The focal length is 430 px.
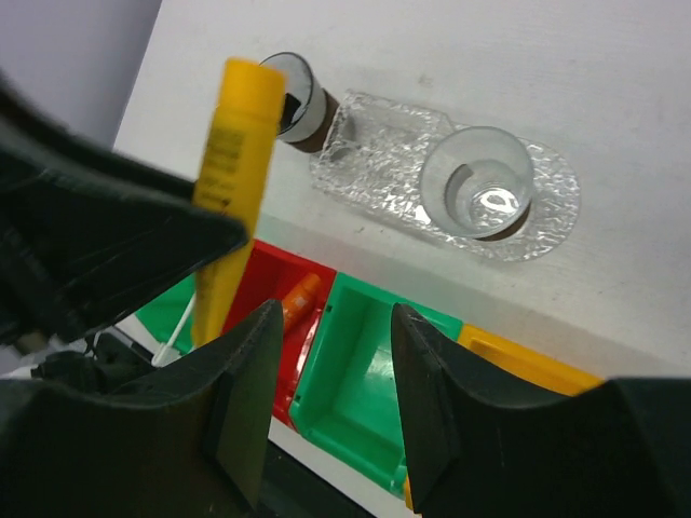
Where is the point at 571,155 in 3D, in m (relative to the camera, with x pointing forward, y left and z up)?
(0.380, -0.206, 0.092)

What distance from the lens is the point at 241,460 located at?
8.9 cm

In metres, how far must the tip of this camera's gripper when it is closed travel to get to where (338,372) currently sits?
0.308

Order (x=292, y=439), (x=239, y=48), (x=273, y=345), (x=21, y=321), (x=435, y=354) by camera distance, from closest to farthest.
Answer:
(x=435, y=354) < (x=273, y=345) < (x=21, y=321) < (x=292, y=439) < (x=239, y=48)

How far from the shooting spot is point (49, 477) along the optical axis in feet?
0.118

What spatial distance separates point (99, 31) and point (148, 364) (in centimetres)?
52.4

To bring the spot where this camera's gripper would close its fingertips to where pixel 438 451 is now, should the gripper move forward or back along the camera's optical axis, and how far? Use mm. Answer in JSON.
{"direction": "back", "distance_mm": 73}

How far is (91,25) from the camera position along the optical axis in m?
0.652

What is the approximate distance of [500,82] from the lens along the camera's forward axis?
0.416 metres

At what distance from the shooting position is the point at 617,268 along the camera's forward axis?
35.6cm

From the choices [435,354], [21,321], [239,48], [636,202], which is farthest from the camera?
[239,48]

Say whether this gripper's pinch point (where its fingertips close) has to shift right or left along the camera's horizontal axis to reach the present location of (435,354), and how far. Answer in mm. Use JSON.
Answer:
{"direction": "right", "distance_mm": 23}

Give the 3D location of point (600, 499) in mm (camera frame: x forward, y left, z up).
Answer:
(36, -22, -21)

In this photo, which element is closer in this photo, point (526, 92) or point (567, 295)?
point (567, 295)

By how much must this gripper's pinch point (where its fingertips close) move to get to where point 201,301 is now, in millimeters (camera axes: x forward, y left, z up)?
(59, 67, -3)

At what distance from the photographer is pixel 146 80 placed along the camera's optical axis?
668mm

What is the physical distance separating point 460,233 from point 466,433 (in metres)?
0.266

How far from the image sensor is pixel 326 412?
0.448 m

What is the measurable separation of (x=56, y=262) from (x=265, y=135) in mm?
98

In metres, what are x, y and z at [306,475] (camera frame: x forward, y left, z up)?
(0.468, 0.041, -0.242)

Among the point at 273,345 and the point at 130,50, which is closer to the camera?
the point at 273,345

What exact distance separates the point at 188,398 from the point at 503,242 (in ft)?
1.252

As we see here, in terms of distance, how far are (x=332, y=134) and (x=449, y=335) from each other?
0.697 ft

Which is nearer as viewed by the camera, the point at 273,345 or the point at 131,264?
the point at 273,345

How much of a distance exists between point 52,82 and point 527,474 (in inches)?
31.62

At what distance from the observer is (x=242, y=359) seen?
0.299 feet

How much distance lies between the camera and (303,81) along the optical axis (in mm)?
423
